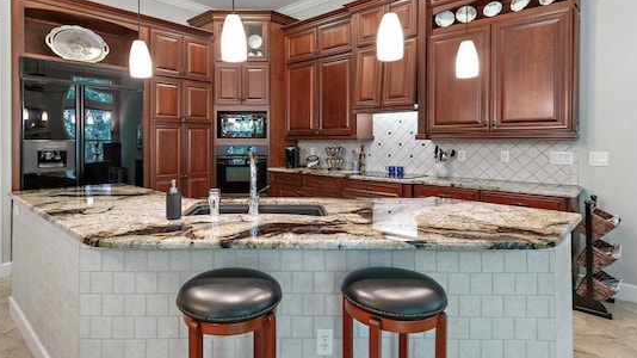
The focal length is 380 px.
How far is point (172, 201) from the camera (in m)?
1.697
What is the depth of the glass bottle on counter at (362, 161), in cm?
439.1
